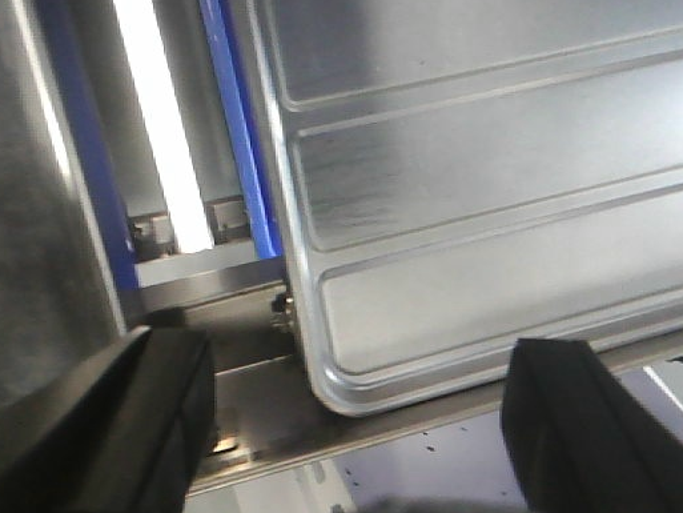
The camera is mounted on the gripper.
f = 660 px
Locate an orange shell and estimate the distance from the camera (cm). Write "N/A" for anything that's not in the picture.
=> N/A
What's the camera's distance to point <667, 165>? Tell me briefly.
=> Somewhere near 20.4 cm.
